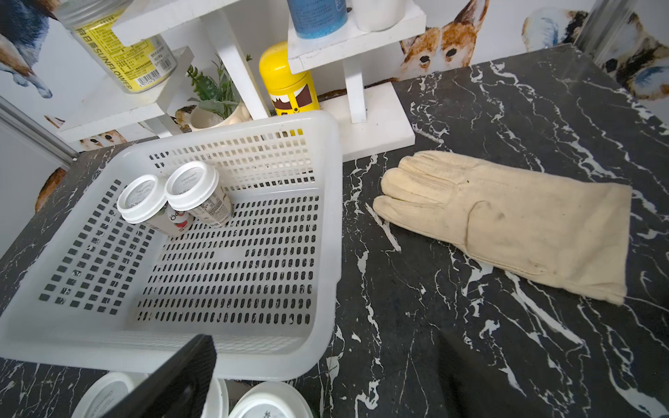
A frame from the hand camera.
The along-axis distance from the fingertips to the basket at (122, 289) works out to 180mm.
The remaining forward travel before the fingers are even with the yogurt cup at (193, 189) is 214mm.
Looking through the camera, the yogurt lid at (143, 199) is about 331mm away.
Measured left/right from the fingertips, the basket sits 282mm left.
